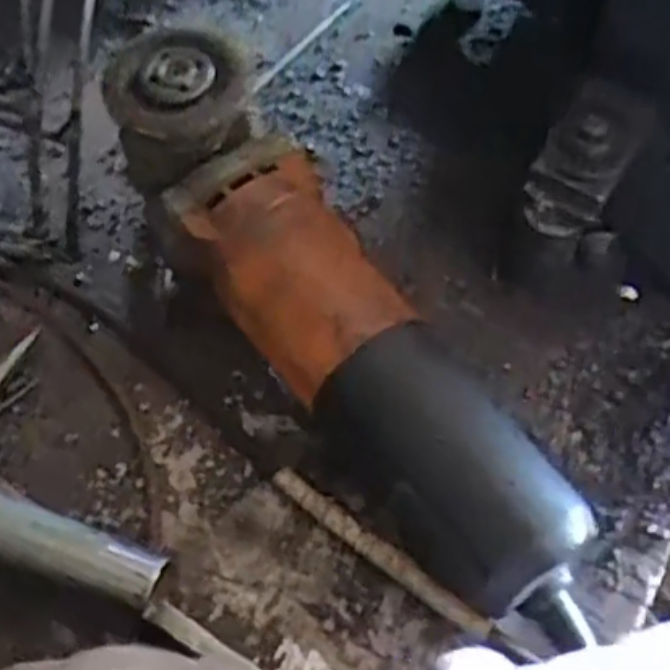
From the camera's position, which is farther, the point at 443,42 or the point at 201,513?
the point at 443,42

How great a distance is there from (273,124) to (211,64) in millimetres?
121

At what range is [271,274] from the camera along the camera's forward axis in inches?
14.68

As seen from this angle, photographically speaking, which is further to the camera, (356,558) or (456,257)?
(456,257)

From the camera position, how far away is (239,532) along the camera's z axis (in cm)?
38.6

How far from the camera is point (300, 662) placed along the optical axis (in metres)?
0.36

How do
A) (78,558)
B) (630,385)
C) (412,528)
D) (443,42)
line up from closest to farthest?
(78,558) < (412,528) < (630,385) < (443,42)

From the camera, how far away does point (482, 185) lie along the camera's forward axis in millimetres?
478

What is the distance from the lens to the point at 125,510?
39.1cm

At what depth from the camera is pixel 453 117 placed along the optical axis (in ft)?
1.63

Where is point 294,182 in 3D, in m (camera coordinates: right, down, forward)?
(-0.017, -0.063, 0.386)

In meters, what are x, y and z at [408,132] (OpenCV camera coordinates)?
(0.038, -0.107, 0.495)

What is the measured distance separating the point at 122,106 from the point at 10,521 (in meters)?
0.17

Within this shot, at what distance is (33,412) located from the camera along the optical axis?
41.2 cm

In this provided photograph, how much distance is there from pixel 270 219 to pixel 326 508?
119 mm

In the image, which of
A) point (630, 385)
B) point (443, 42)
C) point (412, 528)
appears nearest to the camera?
point (412, 528)

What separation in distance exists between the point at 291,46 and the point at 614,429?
0.28m

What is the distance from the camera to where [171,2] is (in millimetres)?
538

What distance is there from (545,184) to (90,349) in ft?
0.71

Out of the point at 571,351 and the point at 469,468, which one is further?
the point at 571,351

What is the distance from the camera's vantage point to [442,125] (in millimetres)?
498

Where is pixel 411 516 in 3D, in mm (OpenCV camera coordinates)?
(30, 71, 367)

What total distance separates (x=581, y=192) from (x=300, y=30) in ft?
0.70
